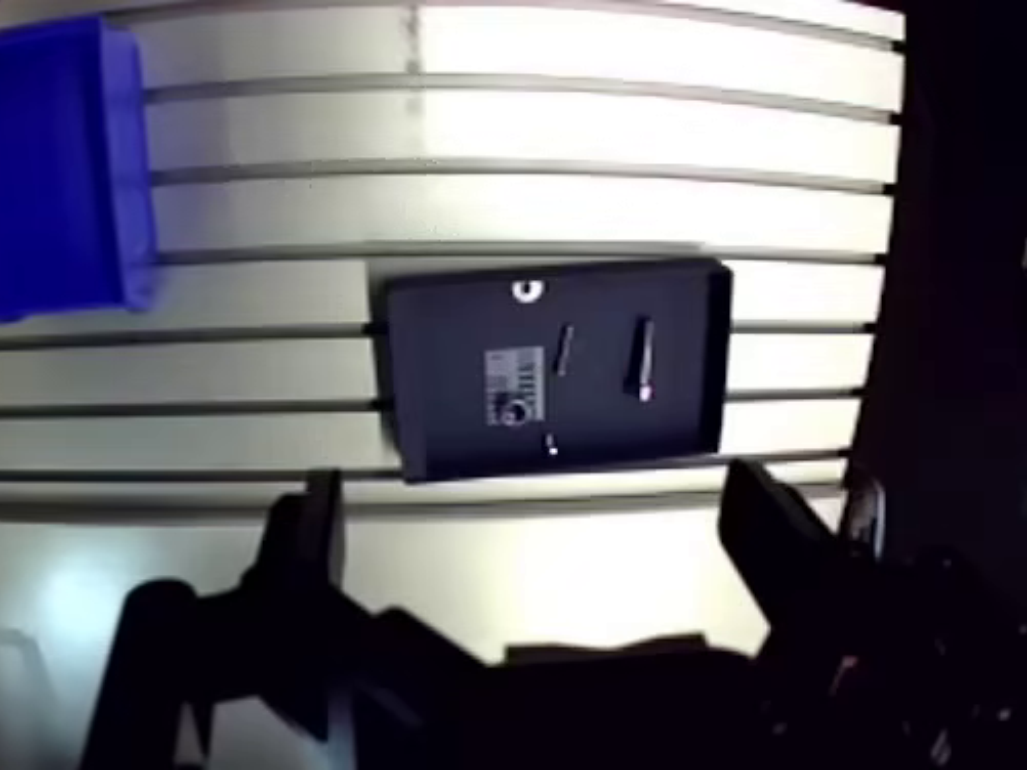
Determine the length of the dark flat tray. Report lengths in centimetres. Reply in plain English. -> Roughly 22.3 cm at its longest.
How far apart, point to point, are the thinner pin seen at x=562, y=349 and the blue bin seen at x=48, y=166 (centimetres)? Reply in plain English. -> roughly 33.5 cm
